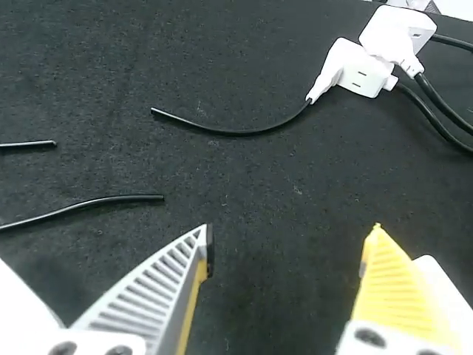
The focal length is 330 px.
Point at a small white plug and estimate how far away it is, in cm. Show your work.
Pixel: (350, 68)
Edge pixels: (323, 68), (376, 95)
Apparent span = sqrt((376 - 323)^2 + (95 - 68)^2) = 59 px
Actual span ≈ 4.6 cm
Depth = focal length * actual span / apparent span = 330 * 4.6 / 59 = 25.7 cm
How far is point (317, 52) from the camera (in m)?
0.28
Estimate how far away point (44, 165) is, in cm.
18.9
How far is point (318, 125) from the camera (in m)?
0.24
